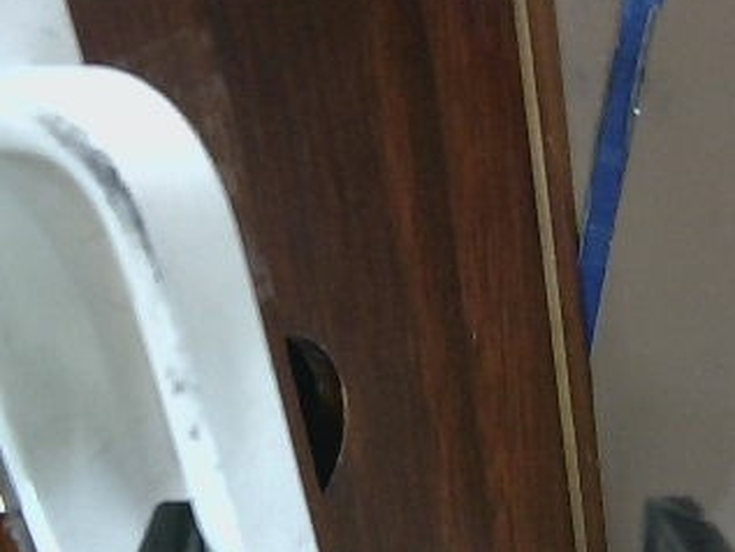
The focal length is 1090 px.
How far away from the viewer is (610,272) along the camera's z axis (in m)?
0.278

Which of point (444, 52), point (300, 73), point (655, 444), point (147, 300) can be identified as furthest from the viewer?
point (655, 444)

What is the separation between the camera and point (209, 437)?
130 mm

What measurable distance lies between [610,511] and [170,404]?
0.213m

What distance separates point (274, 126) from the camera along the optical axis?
19.2 cm

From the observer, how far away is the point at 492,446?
264 mm

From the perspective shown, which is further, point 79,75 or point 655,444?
point 655,444

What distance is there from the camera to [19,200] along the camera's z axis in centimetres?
13.8

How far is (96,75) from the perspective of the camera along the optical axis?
0.432 feet

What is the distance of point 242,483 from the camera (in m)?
0.134

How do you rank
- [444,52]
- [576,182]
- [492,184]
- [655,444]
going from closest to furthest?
1. [444,52]
2. [492,184]
3. [576,182]
4. [655,444]

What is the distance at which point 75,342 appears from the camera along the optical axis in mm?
145

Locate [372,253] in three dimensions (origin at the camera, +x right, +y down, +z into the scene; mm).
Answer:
(1, -4, 218)

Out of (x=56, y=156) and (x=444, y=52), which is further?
(x=444, y=52)

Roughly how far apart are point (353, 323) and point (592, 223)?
3.40 inches

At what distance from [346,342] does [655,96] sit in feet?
0.313

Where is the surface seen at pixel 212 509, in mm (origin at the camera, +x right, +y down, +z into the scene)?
(-19, 29, 134)

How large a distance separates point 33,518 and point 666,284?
173 mm

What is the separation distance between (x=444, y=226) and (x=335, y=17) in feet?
0.184

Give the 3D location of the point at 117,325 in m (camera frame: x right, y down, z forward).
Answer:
(-0.033, 0.007, 0.144)

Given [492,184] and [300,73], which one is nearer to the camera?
[300,73]

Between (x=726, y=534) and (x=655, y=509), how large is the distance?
0.161 metres

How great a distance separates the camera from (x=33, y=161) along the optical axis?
0.436 feet
